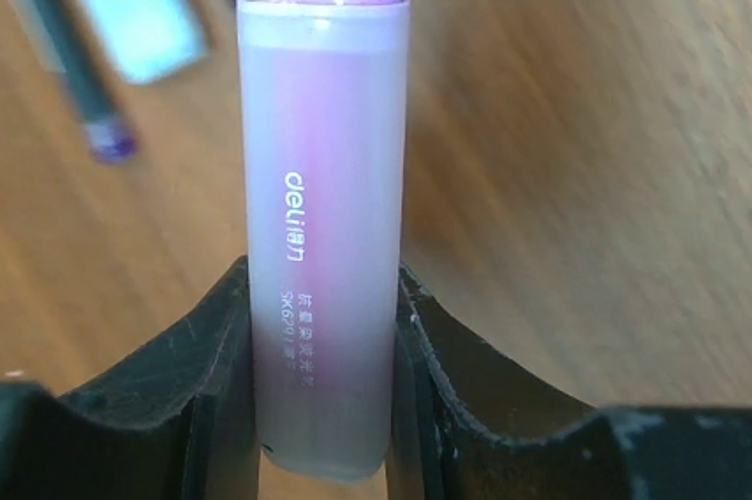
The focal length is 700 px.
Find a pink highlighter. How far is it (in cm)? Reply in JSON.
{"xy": [319, 196], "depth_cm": 9.7}
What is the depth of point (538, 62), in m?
0.161
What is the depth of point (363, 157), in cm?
9.6
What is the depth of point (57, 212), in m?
0.213
